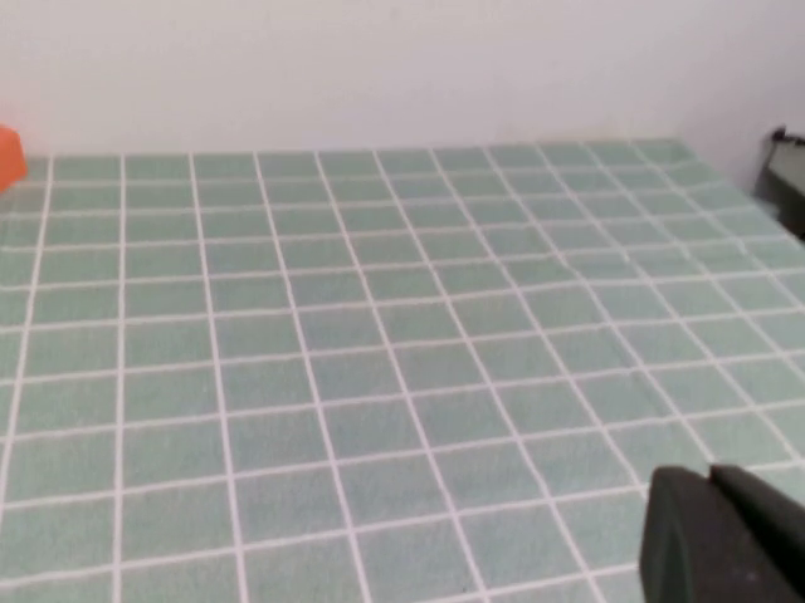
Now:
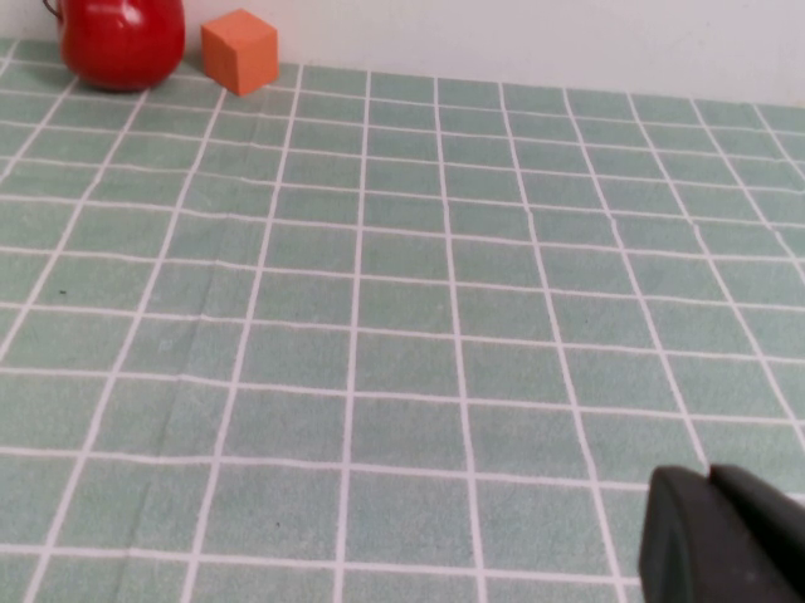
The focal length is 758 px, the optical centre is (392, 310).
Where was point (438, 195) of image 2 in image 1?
[199, 274]
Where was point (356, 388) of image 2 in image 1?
[125, 486]
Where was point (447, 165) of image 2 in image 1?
[207, 242]
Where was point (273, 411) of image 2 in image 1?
[40, 527]
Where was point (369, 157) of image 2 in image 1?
[127, 245]
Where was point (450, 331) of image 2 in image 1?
[216, 410]
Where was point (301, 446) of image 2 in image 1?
[71, 556]
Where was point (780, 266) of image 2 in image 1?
[505, 298]
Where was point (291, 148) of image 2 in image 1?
[45, 247]
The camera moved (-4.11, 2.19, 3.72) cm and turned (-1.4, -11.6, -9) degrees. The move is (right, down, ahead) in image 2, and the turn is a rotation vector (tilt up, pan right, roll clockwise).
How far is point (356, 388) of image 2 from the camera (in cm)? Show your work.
In image 1: (125, 486)
Lens distortion: small
Corrected for the turn = (125, 486) rotated by (1.4, 11.6, 9) degrees = (267, 428)
Parallax in x = 267 - 356 = -89 px
Pixels from centre = 267 - 392 = -125 px
Depth = (focal length * move right - pixels from centre * move ahead) / parallax = (758 * (-4.11) - (-125) * 3.72) / (-89) = (-3115.38 - (-465)) / (-89) = -2650.38 / (-89) = 29.8 cm
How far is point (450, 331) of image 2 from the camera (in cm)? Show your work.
In image 1: (216, 410)
Lens distortion: small
Corrected for the turn = (216, 410) rotated by (1.4, 11.6, 9) degrees = (361, 373)
Parallax in x = 361 - 450 = -89 px
Pixels from centre = 361 - 392 = -31 px
Depth = (focal length * move right - pixels from centre * move ahead) / parallax = (758 * (-4.11) - (-31) * 3.72) / (-89) = (-3115.38 - (-115.32)) / (-89) = -3000.06 / (-89) = 33.7 cm
